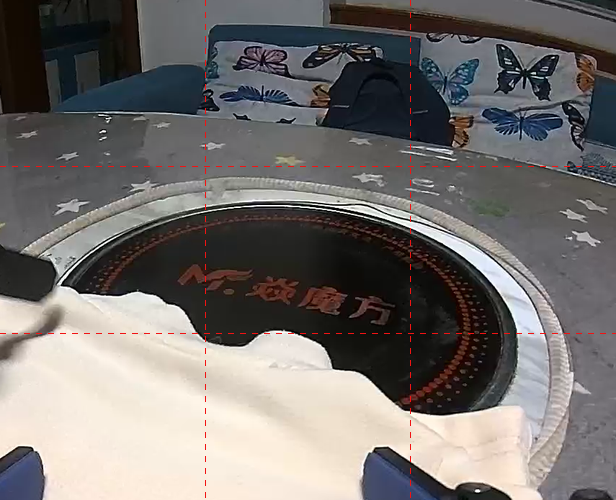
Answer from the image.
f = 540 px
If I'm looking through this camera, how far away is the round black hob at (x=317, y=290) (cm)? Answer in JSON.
{"estimate_cm": 28.0}
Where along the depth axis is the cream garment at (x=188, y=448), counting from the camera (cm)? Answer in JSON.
{"estimate_cm": 15.6}
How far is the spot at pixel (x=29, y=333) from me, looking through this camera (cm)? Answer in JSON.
{"estimate_cm": 19.5}
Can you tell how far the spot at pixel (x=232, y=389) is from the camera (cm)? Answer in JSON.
{"estimate_cm": 17.5}
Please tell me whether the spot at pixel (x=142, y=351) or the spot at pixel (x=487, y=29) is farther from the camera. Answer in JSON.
{"estimate": "spot at pixel (x=487, y=29)"}
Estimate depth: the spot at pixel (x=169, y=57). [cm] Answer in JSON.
{"estimate_cm": 210.9}
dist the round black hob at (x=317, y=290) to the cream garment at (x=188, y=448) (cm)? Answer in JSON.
{"estimate_cm": 13.7}
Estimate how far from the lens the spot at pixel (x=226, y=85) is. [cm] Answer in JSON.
{"estimate_cm": 180.8}
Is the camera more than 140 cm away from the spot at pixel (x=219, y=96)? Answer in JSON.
{"estimate": true}
